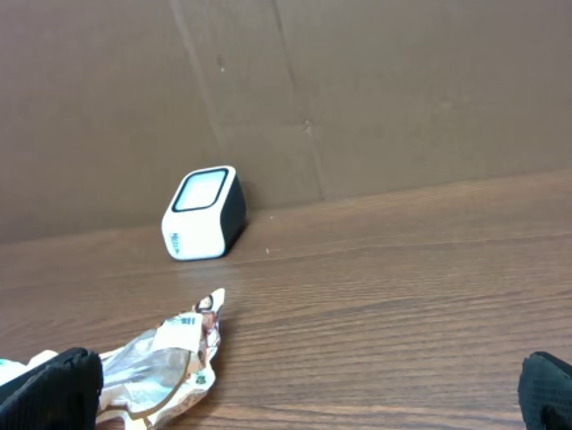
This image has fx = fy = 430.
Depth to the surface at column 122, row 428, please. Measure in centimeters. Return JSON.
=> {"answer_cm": 35.3}
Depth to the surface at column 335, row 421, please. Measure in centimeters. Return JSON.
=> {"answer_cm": 30.0}
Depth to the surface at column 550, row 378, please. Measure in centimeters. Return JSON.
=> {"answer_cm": 7.9}
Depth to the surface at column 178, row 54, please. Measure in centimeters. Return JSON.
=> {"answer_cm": 62.3}
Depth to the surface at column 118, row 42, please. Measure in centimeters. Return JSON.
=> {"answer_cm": 64.0}
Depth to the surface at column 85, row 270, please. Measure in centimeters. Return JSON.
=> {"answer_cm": 66.6}
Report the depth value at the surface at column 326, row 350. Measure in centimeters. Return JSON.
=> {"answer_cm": 36.7}
